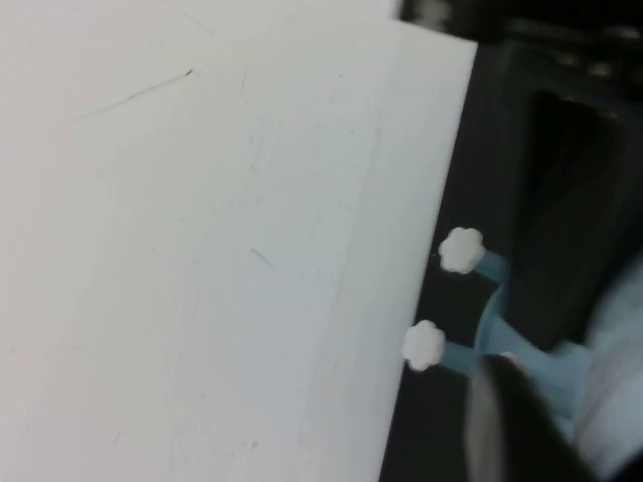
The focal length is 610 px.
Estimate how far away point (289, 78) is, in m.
0.52
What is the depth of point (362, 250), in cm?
56.3
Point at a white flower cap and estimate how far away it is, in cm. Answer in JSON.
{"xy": [463, 250], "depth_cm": 42.2}
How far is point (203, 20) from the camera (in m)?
0.46
